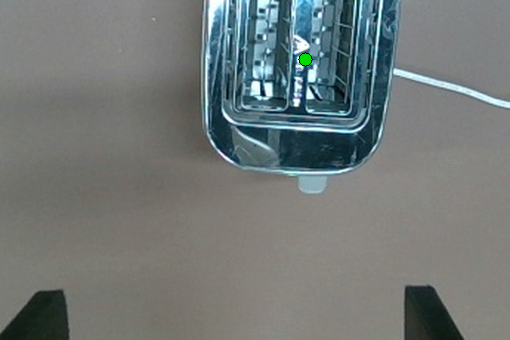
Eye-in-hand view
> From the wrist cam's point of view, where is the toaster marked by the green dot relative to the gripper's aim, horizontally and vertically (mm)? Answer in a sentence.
The lateral and vertical move bringing the gripper in line with the toaster marked by the green dot is 39 mm right and 49 mm up.
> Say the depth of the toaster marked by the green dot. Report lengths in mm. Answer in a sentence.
The camera is separated from the toaster marked by the green dot by 461 mm.
